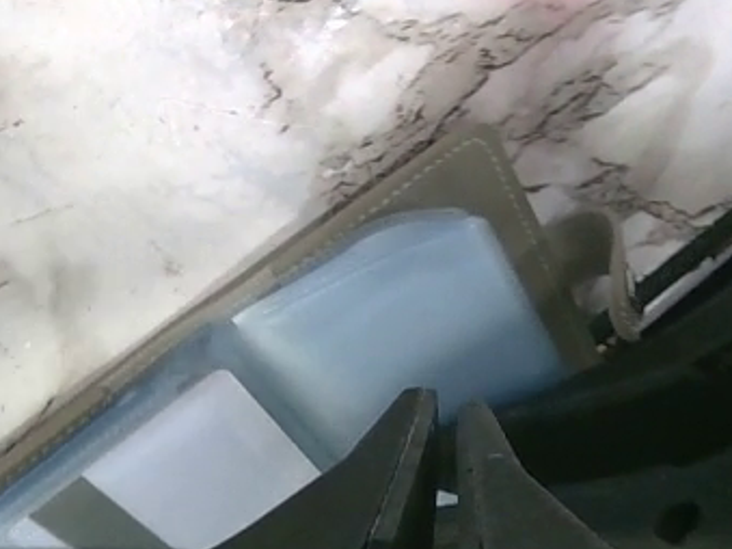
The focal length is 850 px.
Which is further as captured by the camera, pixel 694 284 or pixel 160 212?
pixel 694 284

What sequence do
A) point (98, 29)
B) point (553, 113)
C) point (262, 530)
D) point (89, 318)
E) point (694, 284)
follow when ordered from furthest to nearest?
point (694, 284) → point (553, 113) → point (89, 318) → point (98, 29) → point (262, 530)

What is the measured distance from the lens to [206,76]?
0.171 meters

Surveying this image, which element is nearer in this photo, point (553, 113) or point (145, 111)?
point (145, 111)

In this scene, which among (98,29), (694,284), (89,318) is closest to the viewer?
(98,29)

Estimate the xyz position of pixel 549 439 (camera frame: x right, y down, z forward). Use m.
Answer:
(0.041, 0.037, 0.184)

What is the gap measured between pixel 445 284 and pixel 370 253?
0.057 ft

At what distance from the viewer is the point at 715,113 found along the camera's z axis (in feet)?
0.744

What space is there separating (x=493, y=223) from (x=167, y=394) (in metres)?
0.085

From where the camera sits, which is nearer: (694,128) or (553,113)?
(553,113)

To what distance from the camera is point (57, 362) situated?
0.182 metres

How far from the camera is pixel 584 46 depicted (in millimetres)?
202

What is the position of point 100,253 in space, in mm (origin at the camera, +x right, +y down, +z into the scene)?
(-52, -4, 177)

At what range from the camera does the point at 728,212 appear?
24.6cm

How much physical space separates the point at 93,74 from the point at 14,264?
0.040 metres

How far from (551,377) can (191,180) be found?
91mm

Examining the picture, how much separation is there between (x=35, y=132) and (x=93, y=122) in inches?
0.40

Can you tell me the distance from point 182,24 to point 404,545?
0.364 ft

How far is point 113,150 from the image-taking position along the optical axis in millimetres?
170

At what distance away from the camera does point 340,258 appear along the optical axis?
185mm

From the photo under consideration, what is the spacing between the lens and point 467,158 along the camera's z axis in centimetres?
19.8

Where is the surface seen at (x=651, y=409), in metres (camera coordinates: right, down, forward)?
(0.059, 0.028, 0.170)

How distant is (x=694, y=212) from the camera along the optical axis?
9.40 inches
